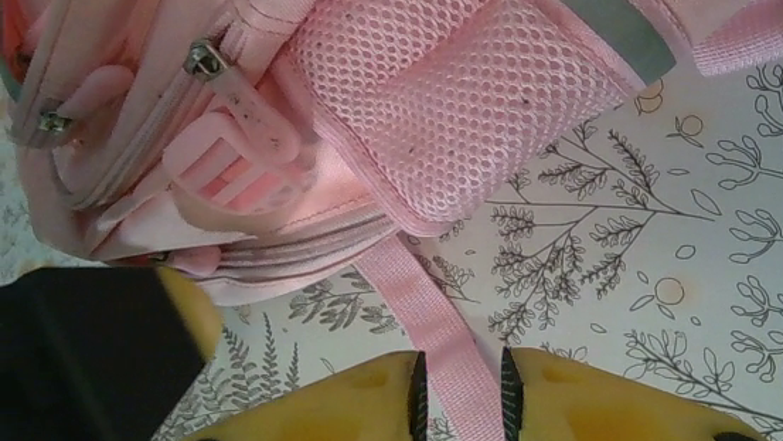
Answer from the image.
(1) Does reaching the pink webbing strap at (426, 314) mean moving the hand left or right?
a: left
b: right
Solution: a
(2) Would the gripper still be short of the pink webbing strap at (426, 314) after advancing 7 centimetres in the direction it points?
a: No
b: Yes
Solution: b
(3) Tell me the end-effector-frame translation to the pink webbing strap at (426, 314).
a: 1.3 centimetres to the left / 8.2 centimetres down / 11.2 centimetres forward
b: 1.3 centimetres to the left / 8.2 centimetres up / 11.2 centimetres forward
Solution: a
